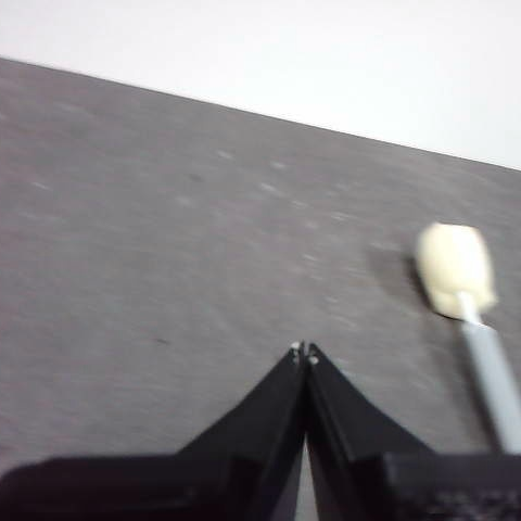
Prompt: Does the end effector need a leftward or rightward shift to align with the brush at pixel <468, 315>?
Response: right

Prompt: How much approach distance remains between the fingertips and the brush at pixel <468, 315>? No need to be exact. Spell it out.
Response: twenty-three centimetres

